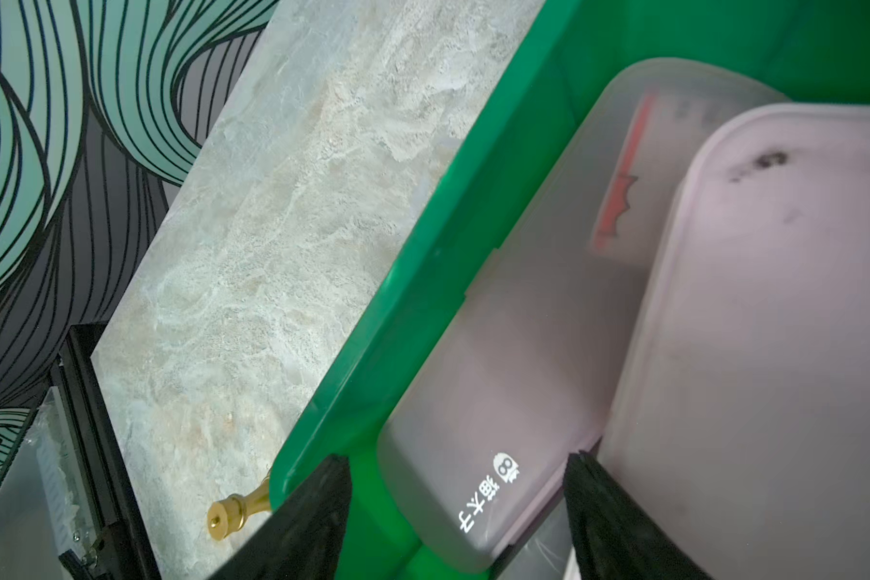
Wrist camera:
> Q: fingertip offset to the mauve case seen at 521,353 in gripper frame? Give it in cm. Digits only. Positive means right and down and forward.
[+3.1, -0.3, +5.0]
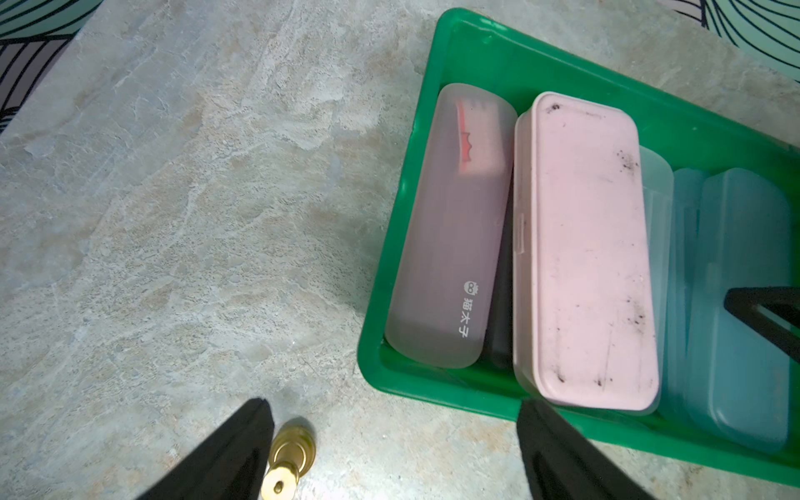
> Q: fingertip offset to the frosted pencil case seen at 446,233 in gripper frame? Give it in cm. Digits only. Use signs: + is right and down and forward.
[+3.8, -0.5, +13.1]
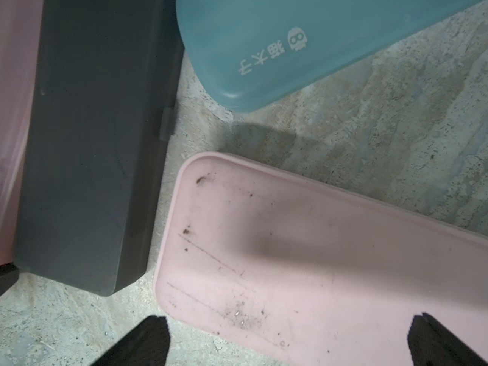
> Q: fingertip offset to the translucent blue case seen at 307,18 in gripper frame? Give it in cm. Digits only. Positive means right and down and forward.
[+1.3, -10.1, +8.9]
